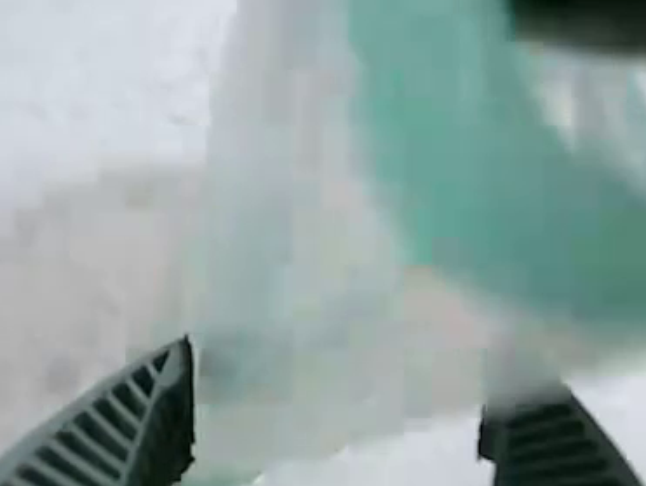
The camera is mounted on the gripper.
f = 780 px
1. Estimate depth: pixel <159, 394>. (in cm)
11.1 cm
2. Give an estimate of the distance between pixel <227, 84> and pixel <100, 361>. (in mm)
119 mm
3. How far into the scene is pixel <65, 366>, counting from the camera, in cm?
24.7 cm
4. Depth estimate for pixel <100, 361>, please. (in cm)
24.7 cm
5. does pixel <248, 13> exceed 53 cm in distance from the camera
No
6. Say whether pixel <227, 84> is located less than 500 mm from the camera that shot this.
Yes
